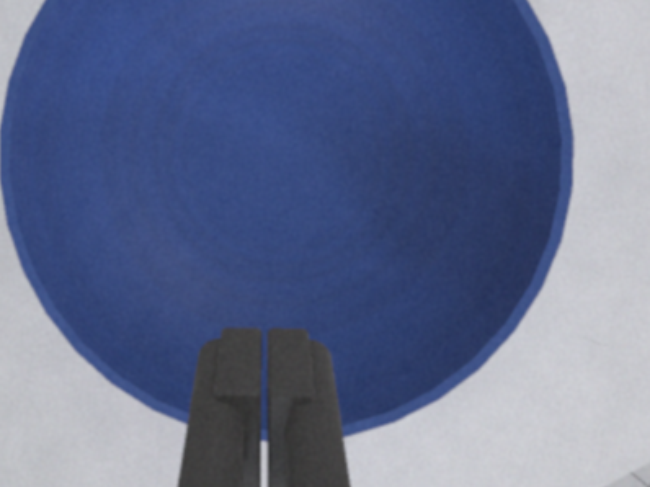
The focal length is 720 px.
Q1. Can you tell me how I should move the hand, sideways, vertically and forward or back, to get to the bowl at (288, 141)? Answer in millimetres. Digits only. Positive means right and down and forward.
A1. (+7, -7, +116)

Q2. how far left right up down to get on point (520, 111)
Answer in millimetres. Digits only. Positive means right and down.
A2. (+68, -24)

Q3. Checking alignment with point (149, 110): does the arm go left or right?
A3. left

Q4. Up or down relative to the camera picture to get the arm pointing at point (149, 110)?
A4. up

Q5. Along the approach direction, how far is point (149, 110) past the fingertips? Answer in millimetres. Digits only.
A5. 118

